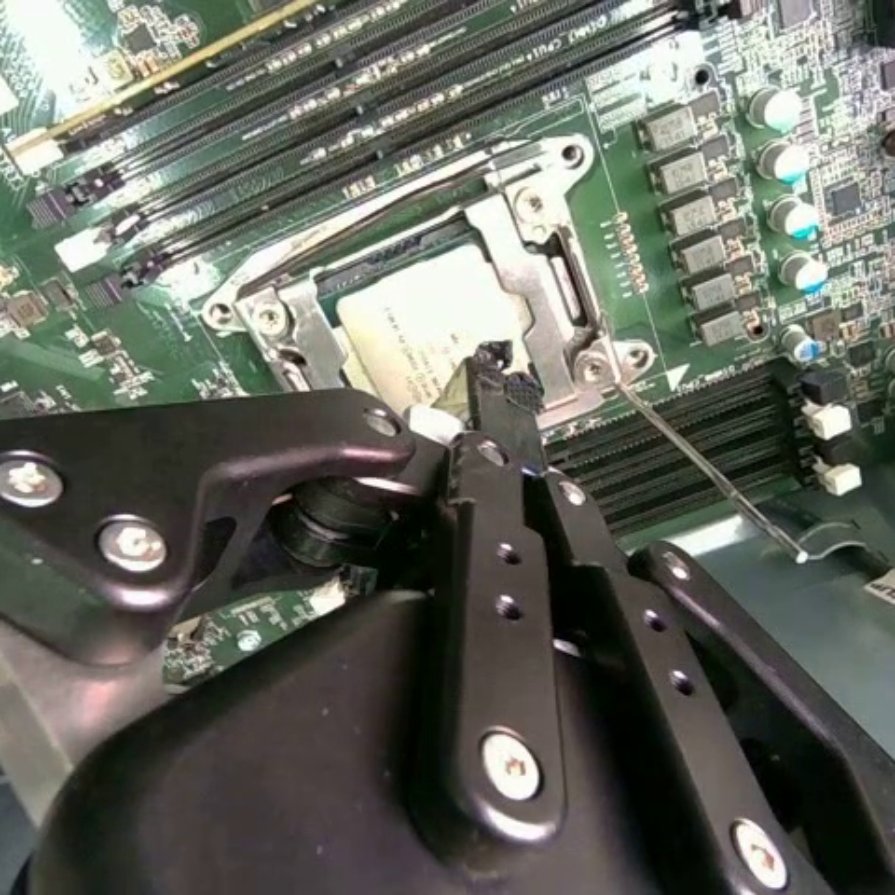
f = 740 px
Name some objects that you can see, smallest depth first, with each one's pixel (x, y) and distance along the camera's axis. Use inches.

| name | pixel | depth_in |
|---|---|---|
| cylindrical capacitor | [778, 109] | 6.3 |
| cylindrical capacitor | [787, 163] | 6.5 |
| cylindrical capacitor | [793, 217] | 6.7 |
| cylindrical capacitor | [800, 271] | 7.0 |
| cylindrical capacitor | [795, 342] | 7.5 |

